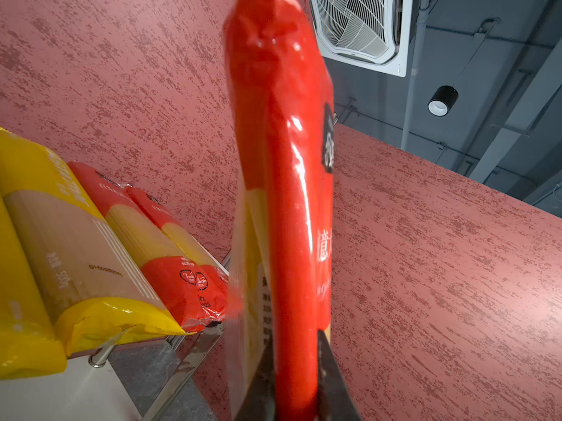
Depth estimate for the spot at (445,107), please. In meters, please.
1.814 m
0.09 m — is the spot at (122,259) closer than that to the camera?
No
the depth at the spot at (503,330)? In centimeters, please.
53.7 cm
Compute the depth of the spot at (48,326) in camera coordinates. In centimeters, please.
13.0 cm
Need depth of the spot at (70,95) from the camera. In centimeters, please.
36.0 cm
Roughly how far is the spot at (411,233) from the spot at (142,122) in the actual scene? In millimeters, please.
712 mm
